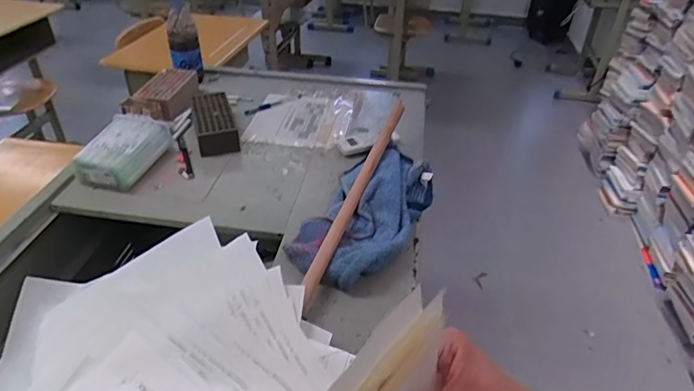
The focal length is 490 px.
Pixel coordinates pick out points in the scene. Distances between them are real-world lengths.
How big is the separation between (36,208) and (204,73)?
0.618 meters

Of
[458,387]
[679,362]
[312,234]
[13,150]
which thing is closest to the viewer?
[458,387]

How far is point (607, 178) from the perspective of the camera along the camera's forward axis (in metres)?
2.620

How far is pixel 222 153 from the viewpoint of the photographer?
99.2cm

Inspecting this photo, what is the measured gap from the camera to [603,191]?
250.9 centimetres

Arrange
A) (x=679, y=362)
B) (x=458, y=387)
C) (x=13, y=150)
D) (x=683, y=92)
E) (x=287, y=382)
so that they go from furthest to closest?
(x=683, y=92), (x=679, y=362), (x=13, y=150), (x=287, y=382), (x=458, y=387)

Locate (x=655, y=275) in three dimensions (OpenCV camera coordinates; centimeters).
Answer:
(132.3, 34.4, 208.8)

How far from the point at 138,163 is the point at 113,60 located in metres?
1.139

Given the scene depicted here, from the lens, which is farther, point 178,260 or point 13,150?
point 13,150

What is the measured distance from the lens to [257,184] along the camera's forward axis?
2.910 ft

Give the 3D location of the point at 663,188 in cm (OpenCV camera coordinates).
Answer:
(143.4, -3.1, 220.5)

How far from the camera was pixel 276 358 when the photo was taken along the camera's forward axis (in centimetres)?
56.0

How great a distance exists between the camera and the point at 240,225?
32.48 inches

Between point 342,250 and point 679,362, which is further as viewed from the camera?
point 679,362

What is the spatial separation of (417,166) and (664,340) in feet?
4.938

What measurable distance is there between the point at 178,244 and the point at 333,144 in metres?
0.451

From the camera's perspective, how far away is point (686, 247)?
181.2 cm

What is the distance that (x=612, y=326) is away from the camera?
73.29 inches

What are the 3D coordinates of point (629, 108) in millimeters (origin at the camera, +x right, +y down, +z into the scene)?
(1475, -457, 2545)

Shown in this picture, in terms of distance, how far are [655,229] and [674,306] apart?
1.272 ft

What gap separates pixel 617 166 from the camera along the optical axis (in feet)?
8.406

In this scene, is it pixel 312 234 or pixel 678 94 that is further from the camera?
pixel 678 94

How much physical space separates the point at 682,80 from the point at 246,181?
2.101 meters
